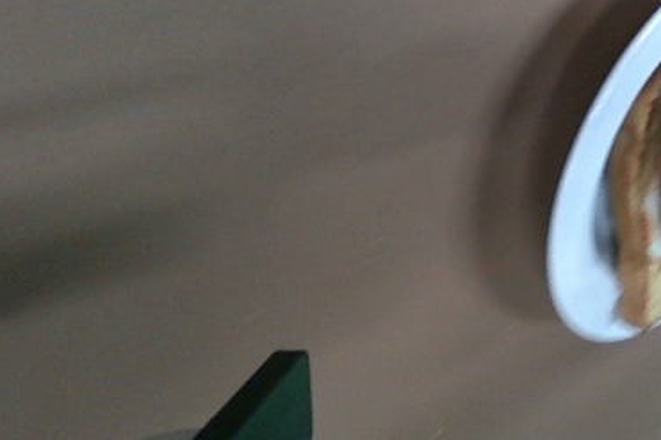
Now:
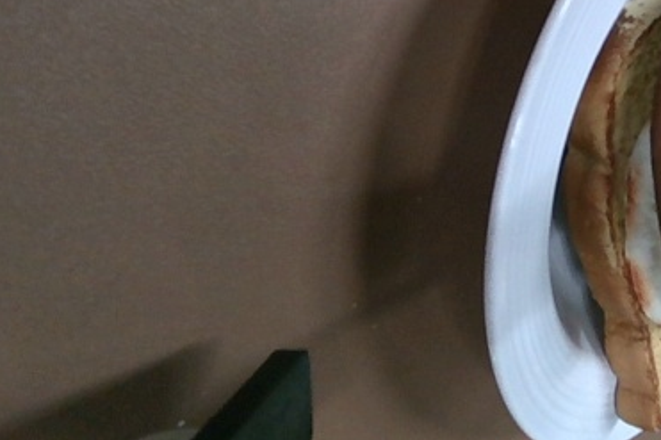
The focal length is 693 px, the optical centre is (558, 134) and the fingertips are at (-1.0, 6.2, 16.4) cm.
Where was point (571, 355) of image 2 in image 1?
[596, 267]
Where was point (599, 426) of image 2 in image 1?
[606, 317]
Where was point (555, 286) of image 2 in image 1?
[594, 221]
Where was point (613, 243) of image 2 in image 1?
[635, 198]
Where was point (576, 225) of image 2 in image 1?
[615, 183]
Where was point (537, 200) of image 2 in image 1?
[594, 162]
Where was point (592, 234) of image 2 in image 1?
[623, 190]
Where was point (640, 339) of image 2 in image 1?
[642, 266]
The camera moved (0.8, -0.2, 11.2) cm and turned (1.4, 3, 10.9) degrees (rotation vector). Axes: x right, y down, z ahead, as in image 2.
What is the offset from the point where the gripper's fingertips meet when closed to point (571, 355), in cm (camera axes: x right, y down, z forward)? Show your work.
Match in image 1: (596, 267)
Lens distortion: small
Without the rotation = (596, 267) rotated by (-1.4, -3, -10.9) degrees = (586, 278)
Disparity in y = 278 - 355 = -77 px
Pixels from centre = 278 - 134 = 144 px
Depth = (focal length · move down - pixels from centre · move ahead) / disparity = (693 · (-0.2) - 144 · 11.2) / (-77) = (-138.6 - 1612.8) / (-77) = -1751.4 / (-77) = 22.7 cm
Right of the camera = (x - centre x) · depth / focal length = (571 - 558) · 22.7 / 693 = 0.4 cm
Down from the camera = (y - centre y) · depth / focal length = (355 - 134) · 22.7 / 693 = 7.2 cm
From the fingertips = (right, down, depth) - fingertips = (0.4, 7.2, 22.7) - (-1.0, 6.2, 16.4) = (1.4, 1.0, 6.3) cm
If I closed now, would that point be between the fingertips? no
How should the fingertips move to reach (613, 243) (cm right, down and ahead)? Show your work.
Match in image 1: (635, 198)
Lens distortion: small
Without the rotation = (635, 198) rotated by (-1.4, -3, -10.9) degrees = (611, 202)
Disparity in y = 202 - 243 = -41 px
Pixels from centre = 202 - 134 = 68 px
Depth = (focal length · move down - pixels from centre · move ahead) / disparity = (693 · (-0.2) - 68 · 11.2) / (-41) = (-138.6 - 761.6) / (-41) = -900.2 / (-41) = 22.0 cm
Right of the camera = (x - centre x) · depth / focal length = (613 - 558) · 22.0 / 693 = 1.7 cm
Down from the camera = (y - centre y) · depth / focal length = (243 - 134) · 22.0 / 693 = 3.5 cm
From the fingertips = (right, down, depth) - fingertips = (1.7, 3.5, 22.0) - (-1.0, 6.2, 16.4) = (2.7, -2.7, 5.6) cm
If I closed now, would that point be between the fingertips? no
